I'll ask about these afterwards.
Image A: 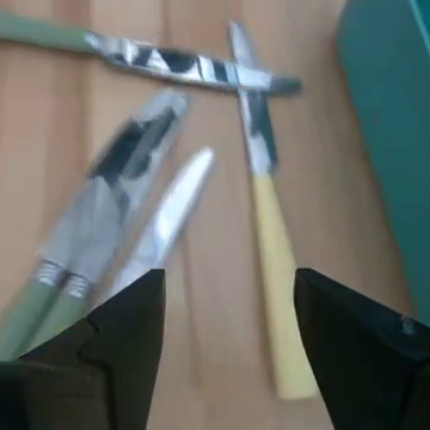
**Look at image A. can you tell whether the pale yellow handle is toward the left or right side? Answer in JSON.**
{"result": "right"}

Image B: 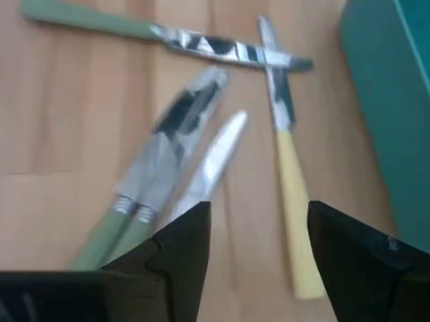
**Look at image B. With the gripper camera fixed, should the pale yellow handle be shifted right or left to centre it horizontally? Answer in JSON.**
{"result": "left"}

